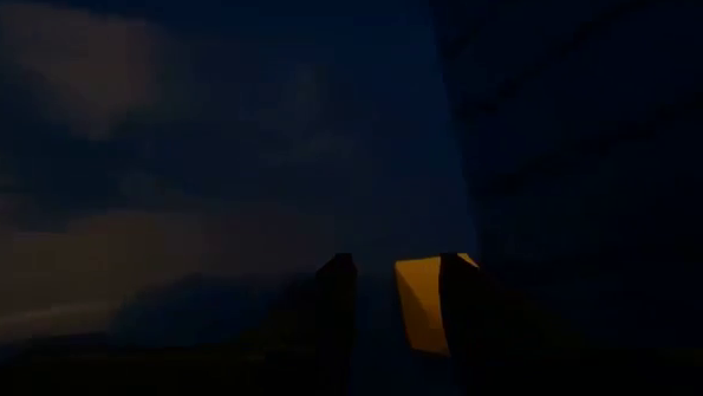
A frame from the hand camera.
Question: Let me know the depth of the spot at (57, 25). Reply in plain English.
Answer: The depth of the spot at (57, 25) is 11.4 centimetres.

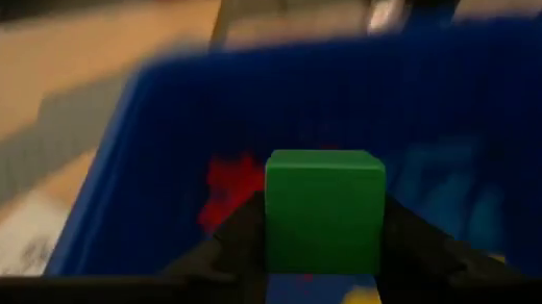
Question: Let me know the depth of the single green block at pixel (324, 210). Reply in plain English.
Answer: The depth of the single green block at pixel (324, 210) is 8.4 centimetres.

